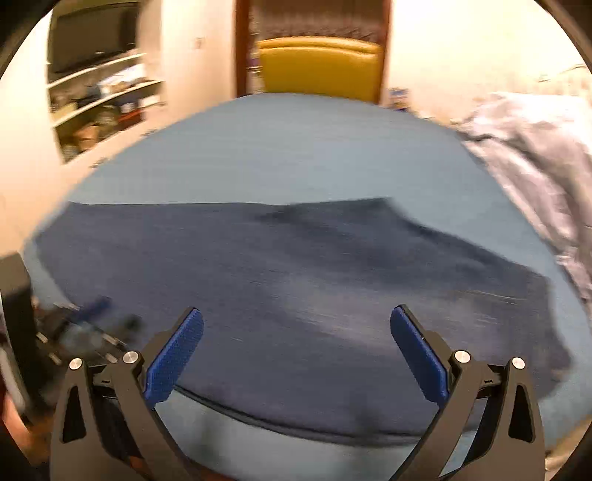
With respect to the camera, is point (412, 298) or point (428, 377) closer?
point (428, 377)

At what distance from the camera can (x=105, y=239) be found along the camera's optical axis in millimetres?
283

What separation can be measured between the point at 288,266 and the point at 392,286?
125mm

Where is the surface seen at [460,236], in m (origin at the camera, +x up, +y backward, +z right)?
(0.016, -0.328, 0.288)

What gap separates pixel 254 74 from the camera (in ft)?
6.96

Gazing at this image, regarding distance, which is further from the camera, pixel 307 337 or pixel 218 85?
pixel 218 85

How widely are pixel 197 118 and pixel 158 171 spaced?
56.2 cm

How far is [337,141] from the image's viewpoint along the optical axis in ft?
1.97

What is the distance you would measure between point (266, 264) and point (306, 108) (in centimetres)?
95.4

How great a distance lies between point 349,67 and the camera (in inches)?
44.54

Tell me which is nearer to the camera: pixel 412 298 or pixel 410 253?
pixel 412 298

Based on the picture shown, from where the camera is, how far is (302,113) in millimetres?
860

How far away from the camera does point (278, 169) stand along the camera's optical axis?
1.475ft

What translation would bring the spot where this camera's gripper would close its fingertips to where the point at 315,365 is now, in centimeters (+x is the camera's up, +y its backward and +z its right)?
(-7.1, -5.5, 1.4)

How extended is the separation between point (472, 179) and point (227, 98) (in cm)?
248.0

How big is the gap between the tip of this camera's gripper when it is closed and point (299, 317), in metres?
0.10

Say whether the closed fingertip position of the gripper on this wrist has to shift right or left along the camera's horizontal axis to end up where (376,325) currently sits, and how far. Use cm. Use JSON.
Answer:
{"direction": "right", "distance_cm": 7.9}

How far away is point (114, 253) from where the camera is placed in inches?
10.43

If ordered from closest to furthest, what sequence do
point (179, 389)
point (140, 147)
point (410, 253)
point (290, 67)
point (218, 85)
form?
point (179, 389) → point (410, 253) → point (140, 147) → point (290, 67) → point (218, 85)

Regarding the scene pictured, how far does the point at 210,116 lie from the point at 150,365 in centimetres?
105.9

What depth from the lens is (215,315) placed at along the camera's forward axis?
21.6cm

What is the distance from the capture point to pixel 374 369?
178mm

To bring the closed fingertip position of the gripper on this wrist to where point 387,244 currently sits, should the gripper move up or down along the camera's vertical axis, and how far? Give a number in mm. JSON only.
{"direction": "up", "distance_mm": 38}

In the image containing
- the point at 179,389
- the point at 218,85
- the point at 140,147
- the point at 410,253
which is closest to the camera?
the point at 179,389

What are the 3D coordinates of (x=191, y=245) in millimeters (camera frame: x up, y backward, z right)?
(-1, -282, -142)

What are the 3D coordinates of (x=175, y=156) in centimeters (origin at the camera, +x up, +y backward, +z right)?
(23.9, -51.9, -32.9)

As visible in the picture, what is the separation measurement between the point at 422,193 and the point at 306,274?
331 millimetres
